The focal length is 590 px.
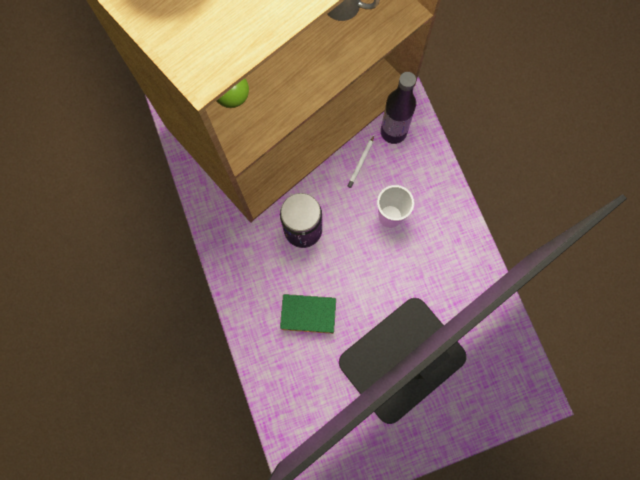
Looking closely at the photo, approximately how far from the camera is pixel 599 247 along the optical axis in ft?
6.883

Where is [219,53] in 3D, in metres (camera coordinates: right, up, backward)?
(-0.130, 0.242, -0.765)

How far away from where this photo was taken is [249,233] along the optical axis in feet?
4.135

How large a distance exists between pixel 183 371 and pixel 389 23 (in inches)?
54.79

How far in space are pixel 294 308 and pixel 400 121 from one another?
1.424 ft

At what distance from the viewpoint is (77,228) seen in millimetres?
2134

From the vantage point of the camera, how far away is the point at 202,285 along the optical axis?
6.824 ft

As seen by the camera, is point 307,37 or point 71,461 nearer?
point 307,37

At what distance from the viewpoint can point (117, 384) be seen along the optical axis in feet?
6.569

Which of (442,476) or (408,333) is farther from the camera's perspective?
(442,476)

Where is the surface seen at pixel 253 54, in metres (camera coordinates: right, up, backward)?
(-0.086, 0.240, -0.765)

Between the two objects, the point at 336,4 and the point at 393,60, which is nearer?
the point at 336,4

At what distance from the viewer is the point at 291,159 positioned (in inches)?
50.76

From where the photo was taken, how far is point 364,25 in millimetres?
1069

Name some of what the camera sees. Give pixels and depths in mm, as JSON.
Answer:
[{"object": "cup", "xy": [394, 205], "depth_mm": 1260}, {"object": "sponge", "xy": [308, 313], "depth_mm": 1191}]

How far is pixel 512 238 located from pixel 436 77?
0.680 m

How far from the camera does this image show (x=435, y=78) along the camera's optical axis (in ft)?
7.421

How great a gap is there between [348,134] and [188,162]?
358mm
